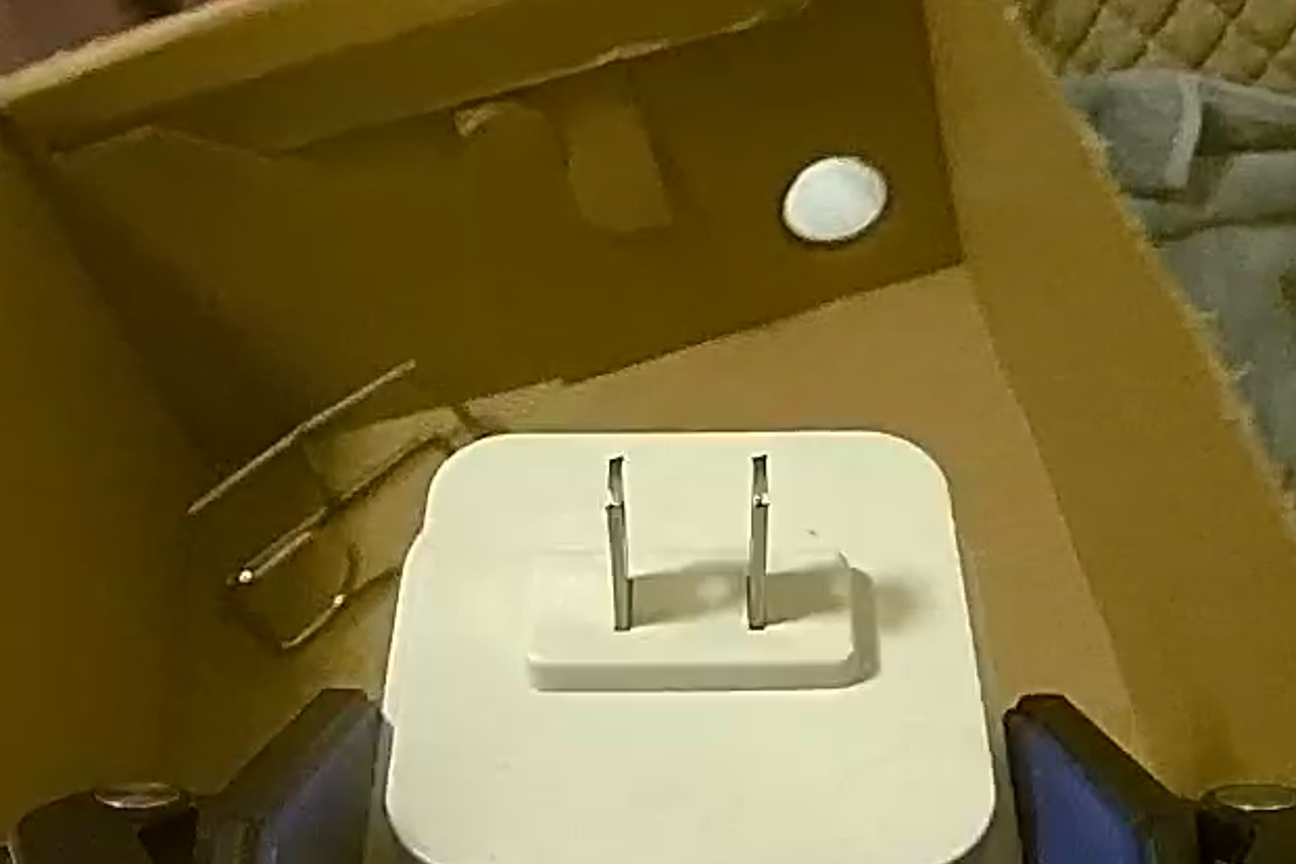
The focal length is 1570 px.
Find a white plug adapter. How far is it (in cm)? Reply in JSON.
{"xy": [685, 702], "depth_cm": 12.5}
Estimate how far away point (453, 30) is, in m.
0.322
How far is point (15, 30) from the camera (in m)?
0.544
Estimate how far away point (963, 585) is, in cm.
13.2
